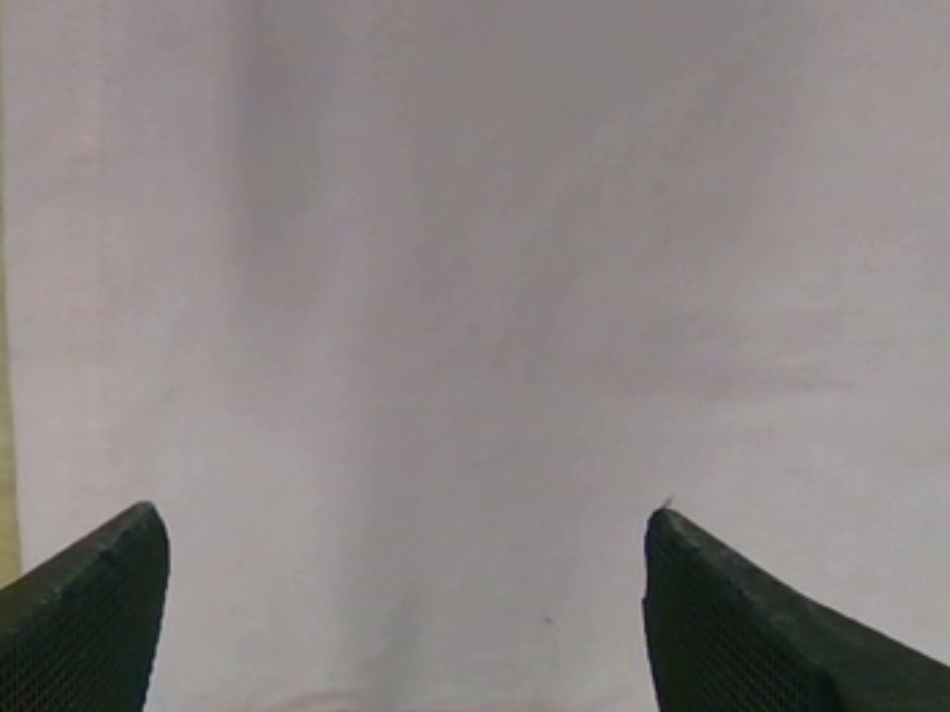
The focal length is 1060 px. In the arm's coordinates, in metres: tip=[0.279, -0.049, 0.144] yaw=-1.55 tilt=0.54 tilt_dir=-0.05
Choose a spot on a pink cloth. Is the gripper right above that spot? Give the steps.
Pink cloth: pixel (539, 139)
Spot straight below the gripper: (385, 311)
Offset right in the image ≈ 0.038 m
Offset up in the image ≈ 0.044 m
Image right, in the arm's axes = (cos(yaw), sin(yaw)) = (cos(-1.55), sin(-1.55)) = (0.021, -1.000)
Image up, in the arm's axes = (-sin(yaw), cos(yaw)) = (1.000, 0.021)
Move = offset right × image right + offset up × image up = 0.038 × (0.021, -1.000) + 0.044 × (1.000, 0.021) = (0.045, -0.037) m
New position = tip + move = (0.279, -0.049) + (0.045, -0.037) = (0.324, -0.086) m
Length of the move = √(0.045² + (-0.037)²) = 0.058 m
Lined up (within 0.02 m)? 0.058 ≥ 0.02, so no
